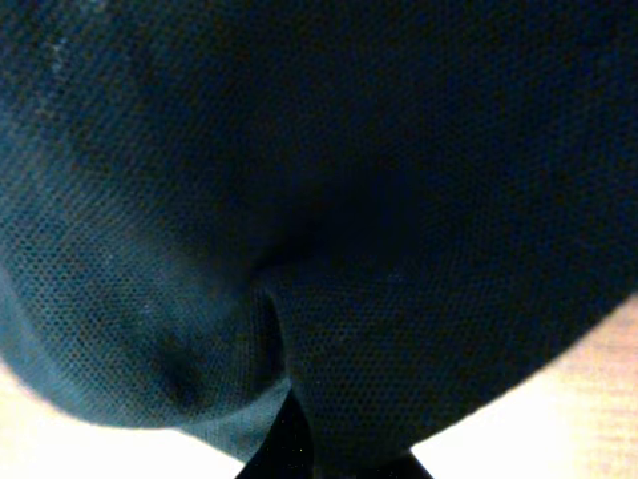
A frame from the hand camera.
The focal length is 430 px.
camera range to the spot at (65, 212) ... 8.7 centimetres.
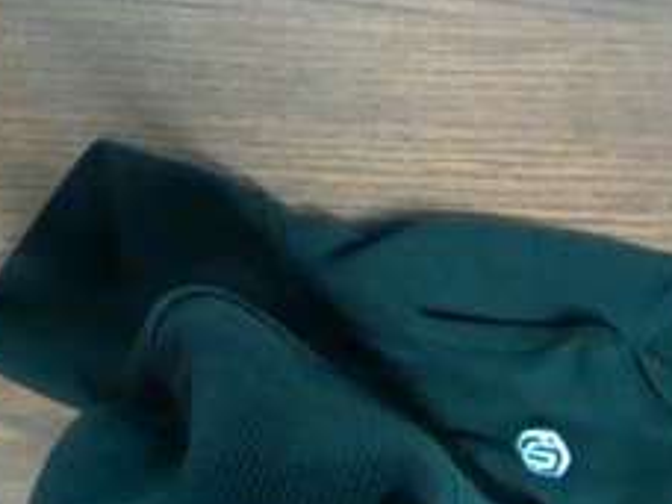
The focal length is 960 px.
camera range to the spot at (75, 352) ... 34.6 centimetres.
